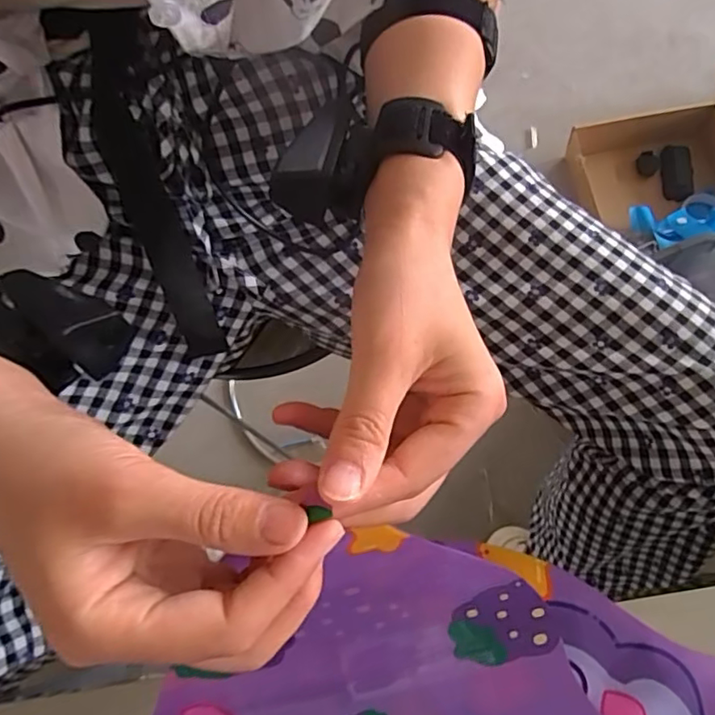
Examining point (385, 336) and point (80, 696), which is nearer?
point (385, 336)

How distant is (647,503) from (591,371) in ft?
0.49

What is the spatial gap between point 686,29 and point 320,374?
3.235 ft

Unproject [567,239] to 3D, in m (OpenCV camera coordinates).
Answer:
(0.148, -0.083, 0.380)

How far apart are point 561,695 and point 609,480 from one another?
0.602 feet

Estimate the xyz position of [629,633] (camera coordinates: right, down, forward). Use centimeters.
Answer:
(18.4, 18.6, 36.5)

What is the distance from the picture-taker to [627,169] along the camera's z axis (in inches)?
38.04

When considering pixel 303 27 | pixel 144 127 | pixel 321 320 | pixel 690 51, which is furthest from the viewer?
pixel 690 51

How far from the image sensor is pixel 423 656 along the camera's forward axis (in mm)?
362

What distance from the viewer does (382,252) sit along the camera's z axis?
23.2 centimetres

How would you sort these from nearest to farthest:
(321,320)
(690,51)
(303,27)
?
(303,27)
(321,320)
(690,51)

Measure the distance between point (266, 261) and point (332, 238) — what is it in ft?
0.16

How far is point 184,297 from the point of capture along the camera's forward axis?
1.332 feet

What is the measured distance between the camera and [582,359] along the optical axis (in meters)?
0.37

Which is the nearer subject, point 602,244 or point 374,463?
point 374,463

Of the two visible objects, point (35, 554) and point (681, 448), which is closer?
point (35, 554)

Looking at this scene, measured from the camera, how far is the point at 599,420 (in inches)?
16.89

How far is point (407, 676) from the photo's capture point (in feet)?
1.21

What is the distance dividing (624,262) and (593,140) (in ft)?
2.45

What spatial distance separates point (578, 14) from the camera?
3.624 ft

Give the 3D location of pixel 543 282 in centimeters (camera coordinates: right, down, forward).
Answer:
(13.0, -5.2, 37.9)

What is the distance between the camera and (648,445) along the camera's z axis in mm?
400

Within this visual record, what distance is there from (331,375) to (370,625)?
1.944ft
